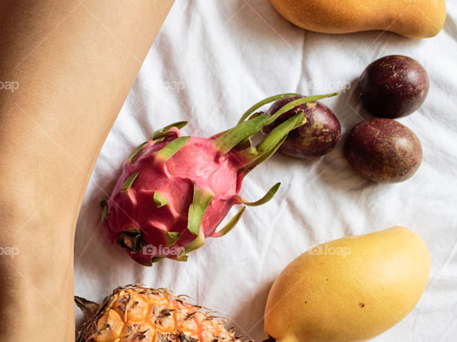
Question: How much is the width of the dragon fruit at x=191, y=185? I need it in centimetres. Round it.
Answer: 9 centimeters.

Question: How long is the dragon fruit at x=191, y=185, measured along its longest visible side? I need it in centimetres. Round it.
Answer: 20 centimeters.

